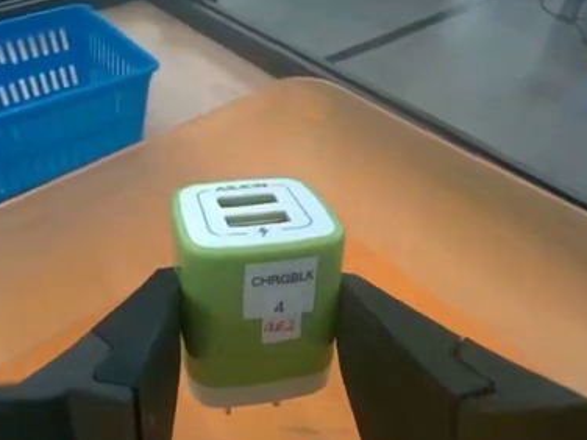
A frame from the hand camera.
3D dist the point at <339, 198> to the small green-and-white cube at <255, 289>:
16.6 centimeters.
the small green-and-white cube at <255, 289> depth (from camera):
9.3 centimeters.
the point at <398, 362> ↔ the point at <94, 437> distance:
4.8 centimeters.
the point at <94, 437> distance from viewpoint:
4.2 centimeters.
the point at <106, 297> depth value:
21.7 centimeters.
